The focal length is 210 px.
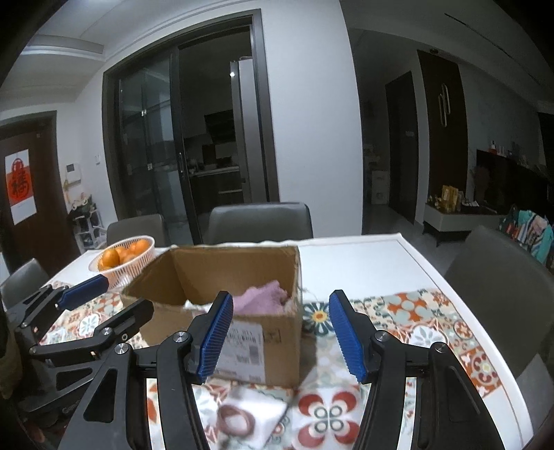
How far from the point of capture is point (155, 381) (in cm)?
24.1

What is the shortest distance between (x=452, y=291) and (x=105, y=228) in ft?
8.12

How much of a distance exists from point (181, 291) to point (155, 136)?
1657mm

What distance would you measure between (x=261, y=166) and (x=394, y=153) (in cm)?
249.1

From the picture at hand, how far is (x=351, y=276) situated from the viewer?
47.2 centimetres

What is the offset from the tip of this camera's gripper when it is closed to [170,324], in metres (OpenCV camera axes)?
(-0.128, 0.062, 0.080)

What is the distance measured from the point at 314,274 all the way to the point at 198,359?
0.45m

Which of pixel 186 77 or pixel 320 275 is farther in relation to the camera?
pixel 186 77

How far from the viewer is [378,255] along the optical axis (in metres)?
0.55

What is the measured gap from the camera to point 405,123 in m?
2.29

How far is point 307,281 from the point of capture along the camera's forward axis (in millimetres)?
479

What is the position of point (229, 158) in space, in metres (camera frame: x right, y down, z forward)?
(-0.865, -1.376, 3.421)

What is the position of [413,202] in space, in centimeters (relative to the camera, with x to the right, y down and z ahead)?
(180.3, -48.3, 244.7)

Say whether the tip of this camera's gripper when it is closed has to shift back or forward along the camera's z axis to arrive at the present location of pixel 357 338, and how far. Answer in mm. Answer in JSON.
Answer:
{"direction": "back", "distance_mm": 51}

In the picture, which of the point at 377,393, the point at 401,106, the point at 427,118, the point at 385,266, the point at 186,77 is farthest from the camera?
the point at 186,77

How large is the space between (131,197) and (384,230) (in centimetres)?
285.3

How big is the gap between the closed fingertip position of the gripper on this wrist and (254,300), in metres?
0.15

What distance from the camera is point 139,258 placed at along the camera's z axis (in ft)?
1.65

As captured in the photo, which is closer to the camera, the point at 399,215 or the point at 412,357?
the point at 412,357

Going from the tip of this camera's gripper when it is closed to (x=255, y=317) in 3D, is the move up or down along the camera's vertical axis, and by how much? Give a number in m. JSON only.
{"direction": "down", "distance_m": 0.036}

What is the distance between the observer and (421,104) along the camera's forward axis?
1721 millimetres

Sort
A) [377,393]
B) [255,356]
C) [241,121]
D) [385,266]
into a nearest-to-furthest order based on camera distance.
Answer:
[377,393], [255,356], [385,266], [241,121]

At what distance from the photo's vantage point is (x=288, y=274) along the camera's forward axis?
32.7 cm

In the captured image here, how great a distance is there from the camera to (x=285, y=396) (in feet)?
0.76

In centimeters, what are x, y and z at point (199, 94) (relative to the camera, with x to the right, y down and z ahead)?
(-137.5, -246.9, 286.9)

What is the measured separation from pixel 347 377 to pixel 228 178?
342.3 cm

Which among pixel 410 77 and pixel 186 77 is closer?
pixel 410 77
